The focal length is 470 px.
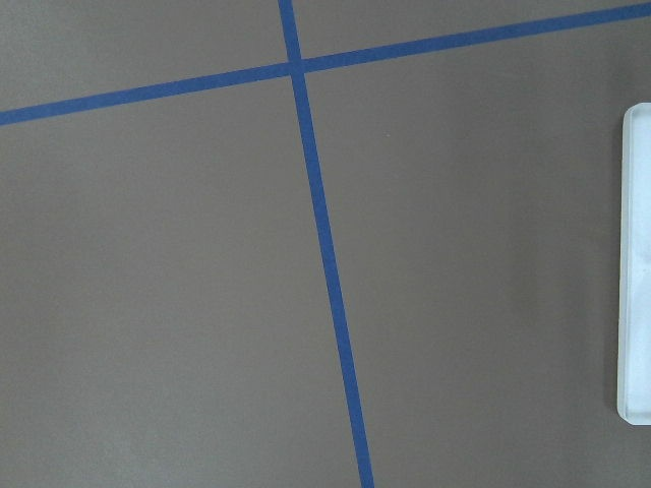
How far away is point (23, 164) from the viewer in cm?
35.4

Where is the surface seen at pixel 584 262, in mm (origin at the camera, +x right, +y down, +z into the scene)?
(197, 12, 360)

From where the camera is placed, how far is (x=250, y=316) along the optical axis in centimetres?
36.0

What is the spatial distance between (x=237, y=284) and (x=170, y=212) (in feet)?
0.24

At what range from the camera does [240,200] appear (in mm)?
356

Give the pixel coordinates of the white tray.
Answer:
[637, 254]

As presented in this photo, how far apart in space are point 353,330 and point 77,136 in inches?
9.97

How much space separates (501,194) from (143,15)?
0.979ft

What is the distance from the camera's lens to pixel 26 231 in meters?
0.36

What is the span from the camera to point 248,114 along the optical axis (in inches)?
13.90

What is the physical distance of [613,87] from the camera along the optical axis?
354 mm

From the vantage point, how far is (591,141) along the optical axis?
0.36 metres

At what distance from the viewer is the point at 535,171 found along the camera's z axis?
0.36m

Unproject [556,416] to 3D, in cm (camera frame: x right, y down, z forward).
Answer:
(17.9, 13.2, 36.6)

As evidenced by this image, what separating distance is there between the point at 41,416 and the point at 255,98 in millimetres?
294
